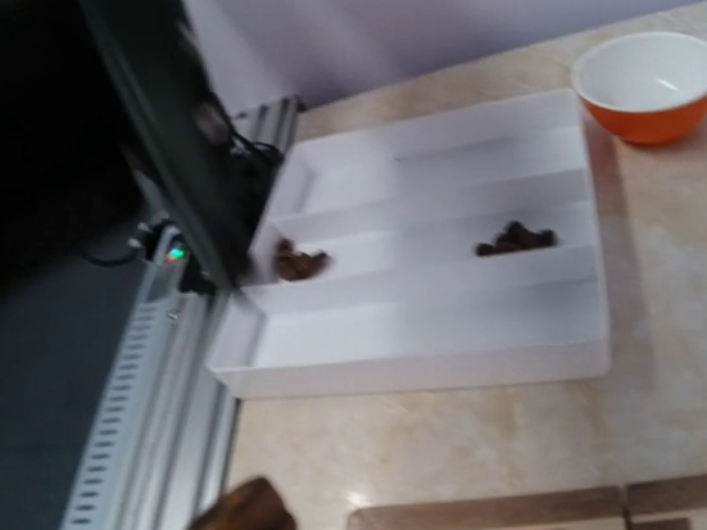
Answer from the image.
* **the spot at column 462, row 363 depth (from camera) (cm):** 38
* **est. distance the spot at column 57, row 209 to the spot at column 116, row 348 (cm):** 44
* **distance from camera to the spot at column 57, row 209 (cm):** 14
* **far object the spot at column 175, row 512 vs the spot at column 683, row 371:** spot at column 175, row 512
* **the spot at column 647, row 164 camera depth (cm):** 48
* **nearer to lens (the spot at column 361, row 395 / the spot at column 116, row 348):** spot at column 361, row 395
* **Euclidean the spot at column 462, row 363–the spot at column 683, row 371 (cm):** 13
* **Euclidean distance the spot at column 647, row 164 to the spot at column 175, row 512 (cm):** 43
